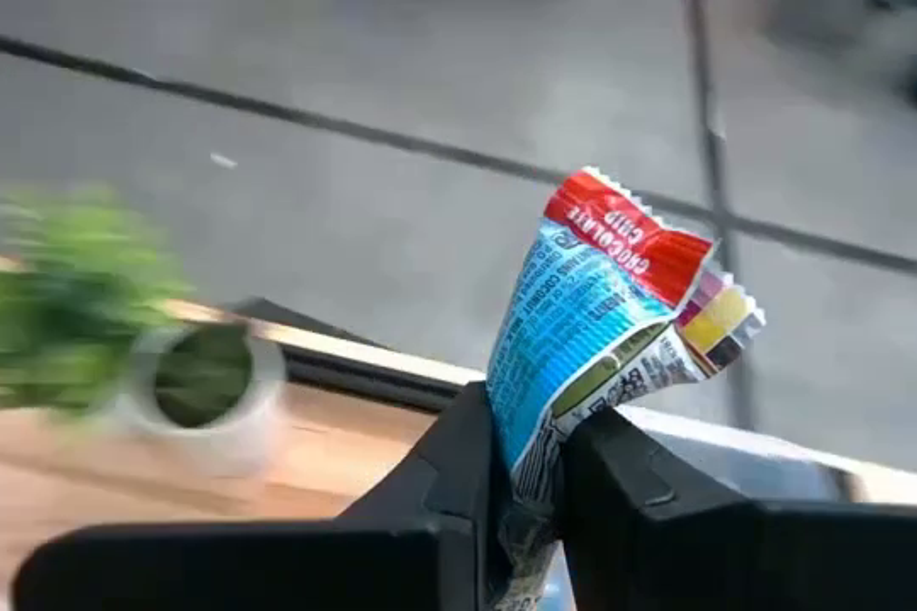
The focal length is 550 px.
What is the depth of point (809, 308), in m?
1.49
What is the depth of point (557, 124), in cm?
195.8
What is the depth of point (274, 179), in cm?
167.4
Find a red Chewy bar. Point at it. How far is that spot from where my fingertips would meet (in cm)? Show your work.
Where the fingertips would meet: pixel (517, 401), depth ≈ 10.9 cm
Red Chewy bar: pixel (661, 253), depth ≈ 8.6 cm
Forward = object depth − fingertip depth = 8.6 − 10.9 = -2.3 cm
Right of the fingertips ≈ 2.0 cm
Down from the fingertips ≈ -2.7 cm
Total distance = √(forward² + right² + down²) = √((-2.3)² + 2.0² + (-2.7)²) = 4.1 cm
